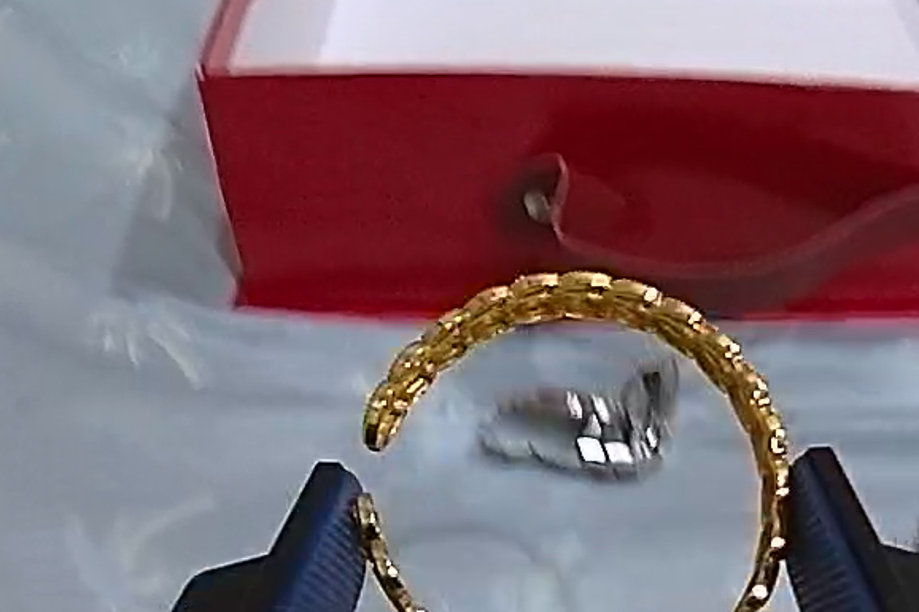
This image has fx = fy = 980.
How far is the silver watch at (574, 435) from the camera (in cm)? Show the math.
Real size ≈ 5.5 cm
Endpoints: (483, 456), (674, 414)
Apparent size = √((674 − 483)² + (456 − 414)²) = 196 px
Distance = focal length × real size / apparent size = 980 × 5.5 / 196 = 27.5 cm
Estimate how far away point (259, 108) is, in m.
0.256
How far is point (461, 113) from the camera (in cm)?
26.0
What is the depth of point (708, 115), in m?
0.264
